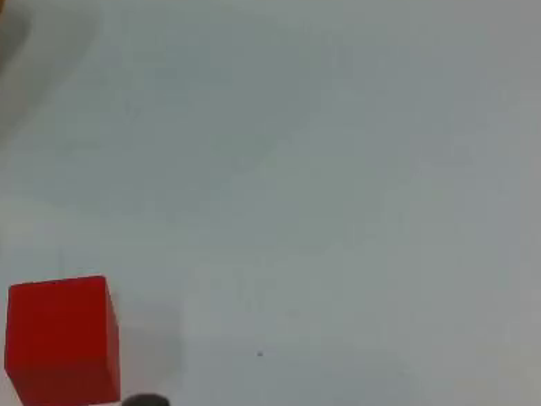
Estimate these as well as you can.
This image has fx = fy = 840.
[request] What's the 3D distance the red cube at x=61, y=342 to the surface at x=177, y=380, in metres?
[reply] Roughly 0.073 m in a straight line.
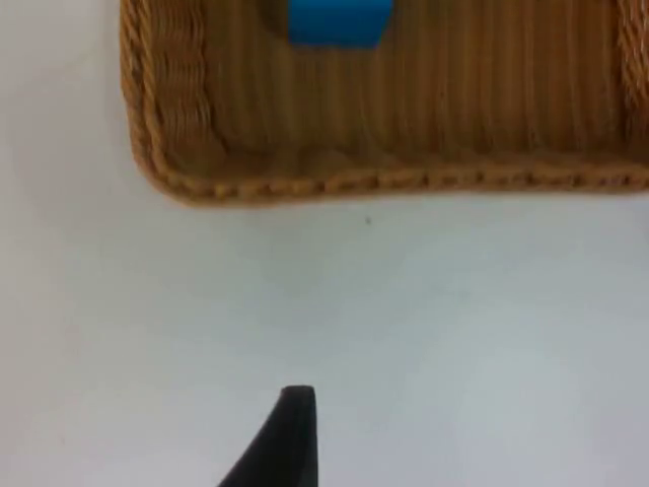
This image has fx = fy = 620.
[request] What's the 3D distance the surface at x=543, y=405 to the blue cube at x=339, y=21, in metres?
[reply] Roughly 0.240 m in a straight line.
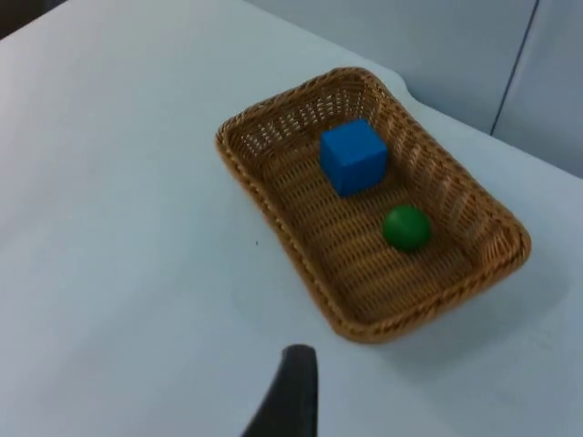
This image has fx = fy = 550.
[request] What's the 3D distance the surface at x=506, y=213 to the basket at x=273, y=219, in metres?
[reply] Roughly 0.207 m in a straight line.
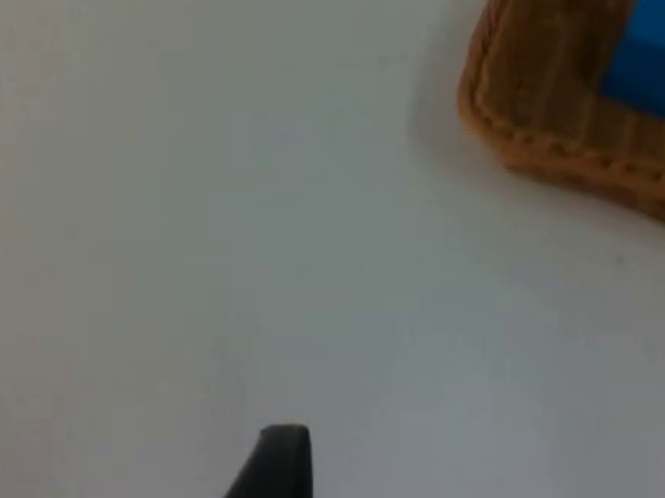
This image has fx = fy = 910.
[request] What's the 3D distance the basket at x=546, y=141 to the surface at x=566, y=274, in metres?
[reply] Roughly 0.081 m in a straight line.
